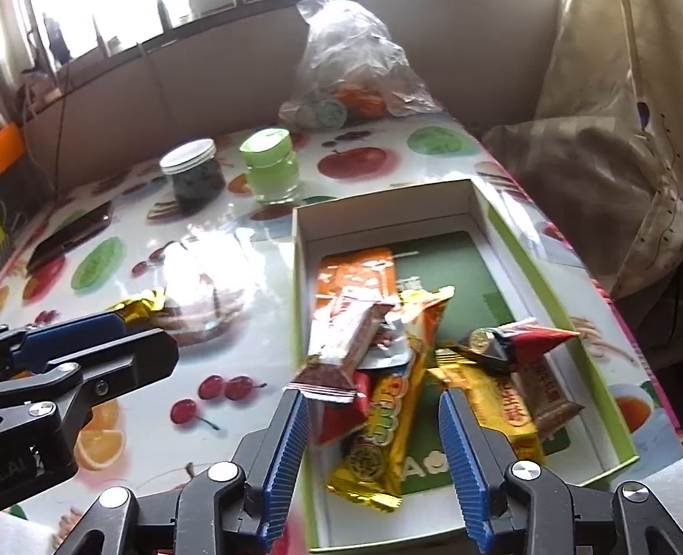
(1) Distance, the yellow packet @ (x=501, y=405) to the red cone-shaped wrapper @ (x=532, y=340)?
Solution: Approx. 0.036 meters.
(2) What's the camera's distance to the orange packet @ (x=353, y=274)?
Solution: Approx. 0.262 meters.
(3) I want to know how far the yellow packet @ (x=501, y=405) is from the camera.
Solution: Approx. 0.144 meters.
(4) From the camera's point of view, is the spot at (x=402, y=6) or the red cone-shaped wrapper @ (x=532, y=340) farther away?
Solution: The spot at (x=402, y=6).
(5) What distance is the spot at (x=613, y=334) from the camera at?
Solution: Approx. 0.198 meters.
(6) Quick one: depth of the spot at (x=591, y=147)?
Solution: Approx. 0.472 meters.
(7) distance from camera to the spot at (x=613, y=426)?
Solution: Approx. 0.133 meters.
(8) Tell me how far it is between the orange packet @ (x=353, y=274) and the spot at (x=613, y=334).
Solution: Approx. 0.184 meters.
